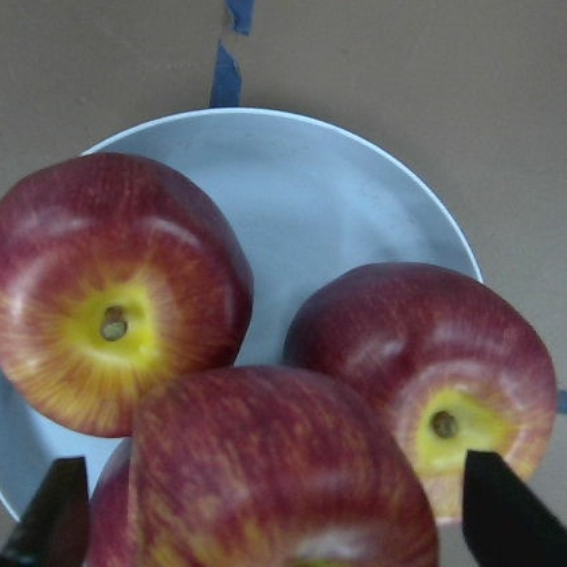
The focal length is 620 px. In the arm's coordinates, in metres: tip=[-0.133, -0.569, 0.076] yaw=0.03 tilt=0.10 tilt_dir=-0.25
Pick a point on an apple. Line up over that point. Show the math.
Apple: pixel (277, 461)
Spot straight below the gripper: (239, 373)
Offset right in the picture ≈ -0.005 m (measured parallel to the ground, though from here the point appears right of the landing spot)
Offset up in the picture ≈ 0.025 m (measured parallel to the ground, though from here the point appears below the landing spot)
Picture right, in the arm's axes = (cos(yaw), sin(yaw)) = (cos(0.03), sin(0.03)) = (1.000, 0.030)
Picture up, in the arm's axes = (-sin(yaw), cos(yaw)) = (-0.030, 1.000)
Move = offset right × picture right + offset up × picture up = -0.005 × (1.000, 0.030) + 0.025 × (-0.030, 1.000) = (-0.006, 0.025) m
Goal = tip + move = (-0.133, -0.569) + (-0.006, 0.025) = (-0.139, -0.544) m
Distance to move = √((-0.006)² + 0.025²) = 0.026 m
Lined up to begin with (within 0.02 m)? 0.026 ≥ 0.02, so no
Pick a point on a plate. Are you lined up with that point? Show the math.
Plate: pixel (317, 191)
Spot straight below the gripper: (239, 373)
Offset right in the picture ≈ 0.028 m
Offset up in the picture ≈ 0.068 m
Picture right, in the arm's axes = (cos(yaw), sin(yaw)) = (cos(0.03), sin(0.03)) = (1.000, 0.030)
Picture up, in the arm's axes = (-sin(yaw), cos(yaw)) = (-0.030, 1.000)
Move = offset right × picture right + offset up × picture up = 0.028 × (1.000, 0.030) + 0.068 × (-0.030, 1.000) = (0.026, 0.069) m
Goal = tip + move = (-0.133, -0.569) + (0.026, 0.069) = (-0.107, -0.500) m
Distance to move = √(0.026² + 0.069²) = 0.074 m
Lined up (within 0.02 m)? 0.074 ≥ 0.02, so no
